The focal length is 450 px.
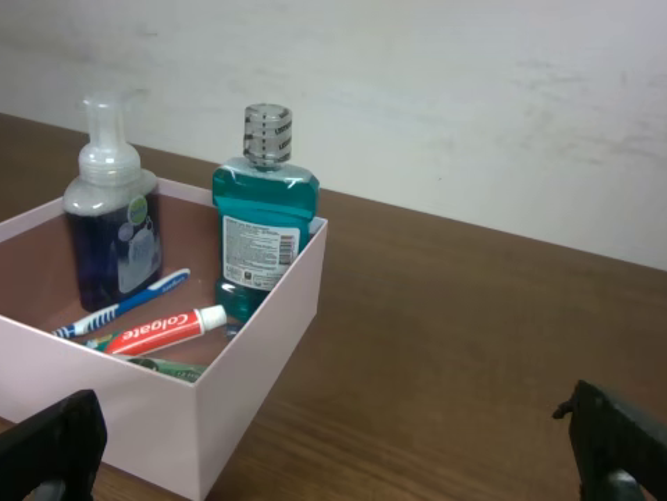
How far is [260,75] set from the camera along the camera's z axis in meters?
0.610

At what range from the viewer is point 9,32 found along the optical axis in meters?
0.710

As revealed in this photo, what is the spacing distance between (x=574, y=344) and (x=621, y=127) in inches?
10.39

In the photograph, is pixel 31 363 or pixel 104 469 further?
pixel 31 363

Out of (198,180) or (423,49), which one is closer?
(423,49)

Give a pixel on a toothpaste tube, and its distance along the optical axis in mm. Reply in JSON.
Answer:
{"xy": [164, 330], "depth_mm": 333}

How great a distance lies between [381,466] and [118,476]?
0.153 meters

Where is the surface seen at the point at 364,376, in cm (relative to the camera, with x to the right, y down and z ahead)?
(2.3, 9.4, 34.0)

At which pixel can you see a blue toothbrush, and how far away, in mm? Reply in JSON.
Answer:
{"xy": [124, 309], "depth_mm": 365}

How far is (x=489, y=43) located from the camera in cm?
51.0

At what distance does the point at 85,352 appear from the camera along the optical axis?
20.7cm

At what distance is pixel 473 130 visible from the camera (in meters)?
0.557

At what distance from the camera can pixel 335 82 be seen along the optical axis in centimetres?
58.4

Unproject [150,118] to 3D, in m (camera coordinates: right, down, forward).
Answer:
(-0.288, -0.207, 0.698)

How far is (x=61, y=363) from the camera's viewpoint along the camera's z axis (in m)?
0.218

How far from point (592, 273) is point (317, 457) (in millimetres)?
412

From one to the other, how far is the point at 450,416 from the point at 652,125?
40.8cm

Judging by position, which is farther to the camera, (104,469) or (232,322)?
(232,322)

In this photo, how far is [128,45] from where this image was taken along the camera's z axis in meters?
0.653

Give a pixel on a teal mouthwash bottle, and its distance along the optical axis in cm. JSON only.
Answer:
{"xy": [257, 228], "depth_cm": 32.6}

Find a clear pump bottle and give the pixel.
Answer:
(113, 221)
